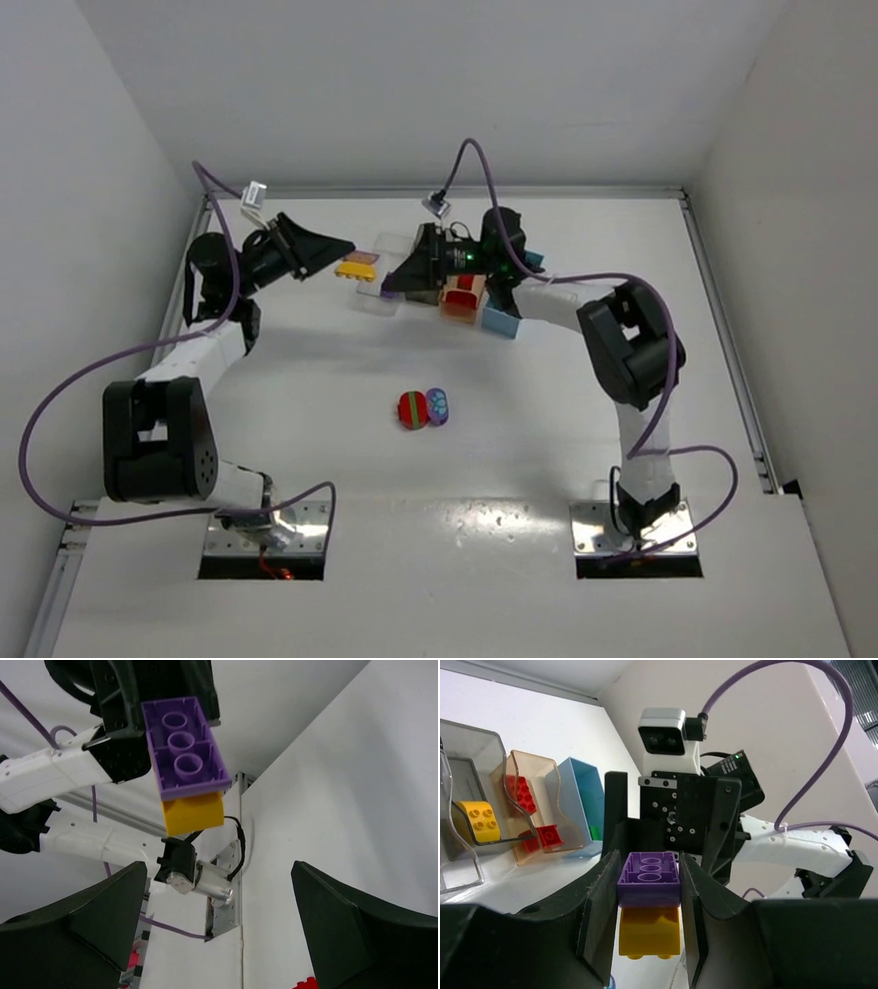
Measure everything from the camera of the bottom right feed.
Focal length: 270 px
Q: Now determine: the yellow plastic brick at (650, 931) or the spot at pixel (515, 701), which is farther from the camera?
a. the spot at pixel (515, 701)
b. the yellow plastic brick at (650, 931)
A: a
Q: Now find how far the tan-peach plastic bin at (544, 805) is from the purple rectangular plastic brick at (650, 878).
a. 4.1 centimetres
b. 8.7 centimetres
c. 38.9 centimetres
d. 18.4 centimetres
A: c
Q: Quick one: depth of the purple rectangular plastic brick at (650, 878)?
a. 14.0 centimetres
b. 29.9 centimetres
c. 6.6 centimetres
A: a
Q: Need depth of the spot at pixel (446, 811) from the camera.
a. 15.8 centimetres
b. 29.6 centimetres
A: b
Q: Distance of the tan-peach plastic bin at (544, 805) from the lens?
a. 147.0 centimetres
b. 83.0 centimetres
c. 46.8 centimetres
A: c
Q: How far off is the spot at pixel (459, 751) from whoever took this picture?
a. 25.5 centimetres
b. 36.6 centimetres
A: b
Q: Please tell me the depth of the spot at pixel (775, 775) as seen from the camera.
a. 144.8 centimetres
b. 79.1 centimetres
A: b
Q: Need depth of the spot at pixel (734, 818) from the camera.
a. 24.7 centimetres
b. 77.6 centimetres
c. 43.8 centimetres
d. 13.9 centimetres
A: a
